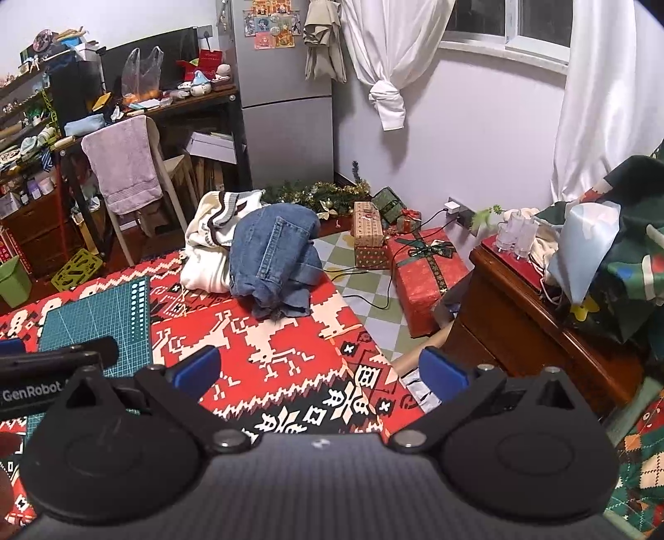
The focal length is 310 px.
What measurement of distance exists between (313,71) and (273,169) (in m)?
0.58

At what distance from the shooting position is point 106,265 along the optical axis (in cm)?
144.1

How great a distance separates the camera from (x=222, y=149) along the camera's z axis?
58.57 inches

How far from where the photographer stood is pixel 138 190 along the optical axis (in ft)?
3.41

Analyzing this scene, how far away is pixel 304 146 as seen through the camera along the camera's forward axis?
63.40 inches

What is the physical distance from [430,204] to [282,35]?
1.09 metres

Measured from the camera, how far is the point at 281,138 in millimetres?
1524

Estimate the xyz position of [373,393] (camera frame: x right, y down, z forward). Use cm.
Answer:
(7.1, 15.8, 38.3)

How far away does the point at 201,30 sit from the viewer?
1380 millimetres

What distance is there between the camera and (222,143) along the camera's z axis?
147.4cm

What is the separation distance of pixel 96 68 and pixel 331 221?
1715 mm

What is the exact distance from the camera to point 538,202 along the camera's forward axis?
75.7cm

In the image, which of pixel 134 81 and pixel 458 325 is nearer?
pixel 458 325

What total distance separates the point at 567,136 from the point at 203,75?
1574 millimetres

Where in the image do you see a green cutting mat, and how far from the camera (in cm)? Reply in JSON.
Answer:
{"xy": [99, 315], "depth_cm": 50.7}

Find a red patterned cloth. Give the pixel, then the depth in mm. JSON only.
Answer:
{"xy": [257, 344], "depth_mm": 454}

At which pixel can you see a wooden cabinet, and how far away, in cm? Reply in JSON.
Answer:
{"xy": [530, 324], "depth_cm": 52.5}

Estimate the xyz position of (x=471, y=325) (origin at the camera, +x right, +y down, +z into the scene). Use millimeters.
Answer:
(393, 133, 724)

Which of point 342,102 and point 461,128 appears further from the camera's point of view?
point 342,102

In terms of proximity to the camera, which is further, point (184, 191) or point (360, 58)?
point (184, 191)
